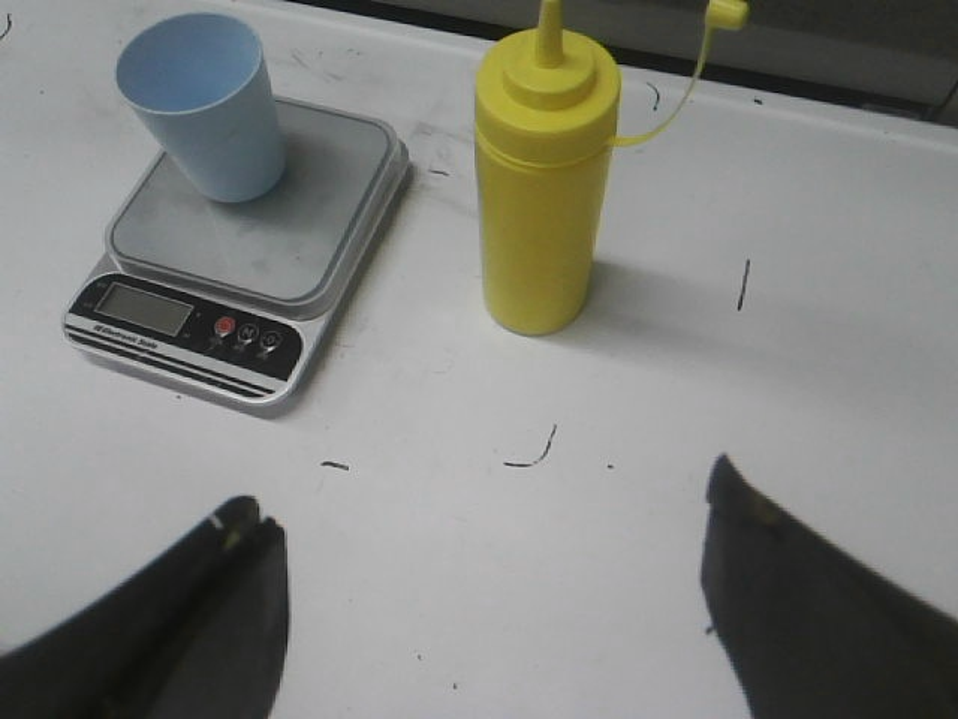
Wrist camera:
### quick one: gripper goes right, does it move away from the bottle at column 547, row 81? Answer yes or no.
no

### Judging by the camera view, is the cup within 30 inches of the gripper's fingertips, straight-line? Answer yes or no.
yes

### In this image, which way should the gripper move vertically to get closer to the bottle? Answer up or down.
up

